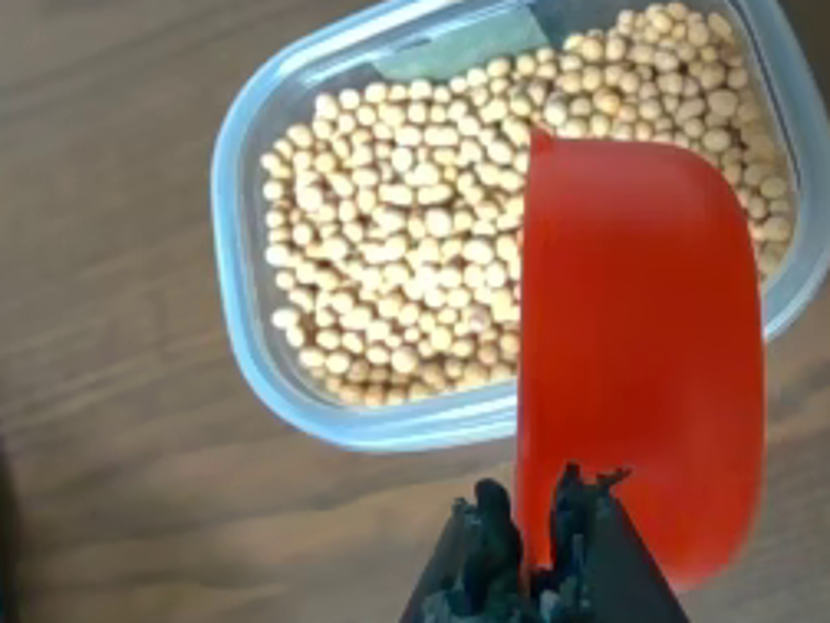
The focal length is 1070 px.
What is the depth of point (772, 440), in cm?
30.4
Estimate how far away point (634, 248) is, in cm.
11.9
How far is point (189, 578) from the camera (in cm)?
34.4
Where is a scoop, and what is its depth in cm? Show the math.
Location: (643, 344)
Opposite edges: (522, 357), (763, 367)
Span in pixels = sqrt((763 - 522)^2 + (367 - 357)^2) = 241 px
Actual span ≈ 2.7 cm
Distance from the camera = focal length * actual span / span in pixels = 1070 * 2.7 / 241 = 12.0 cm
